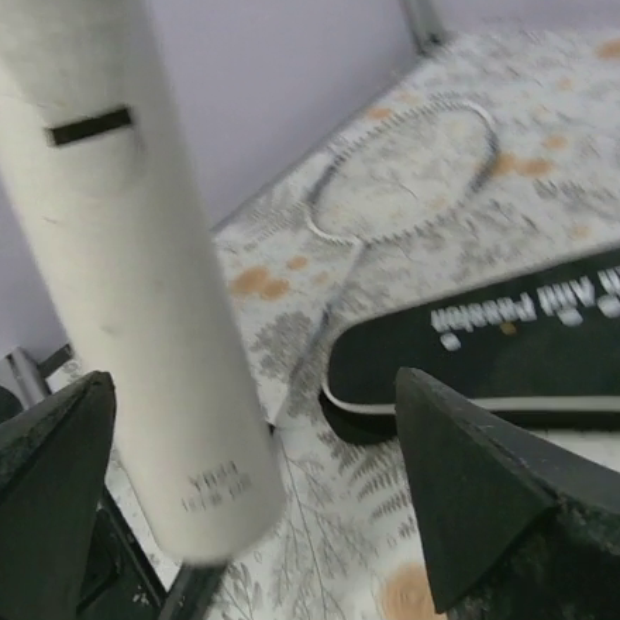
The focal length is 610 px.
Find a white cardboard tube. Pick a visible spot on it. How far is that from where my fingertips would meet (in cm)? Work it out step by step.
Where the fingertips would meet: pixel (253, 385), depth ≈ 14.9 cm
White cardboard tube: pixel (54, 62), depth ≈ 17.0 cm
Ahead = object depth - fingertip depth = 17.0 - 14.9 = 2.1 cm
Right of the fingertips ≈ -5.6 cm
Down from the fingertips ≈ -8.8 cm
Total distance = √(ahead² + right² + down²) = √(2.1² + (-5.6)² + (-8.8)²) = 10.6 cm
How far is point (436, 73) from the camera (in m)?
0.77
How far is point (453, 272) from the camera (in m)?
0.50
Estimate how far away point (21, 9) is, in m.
0.16
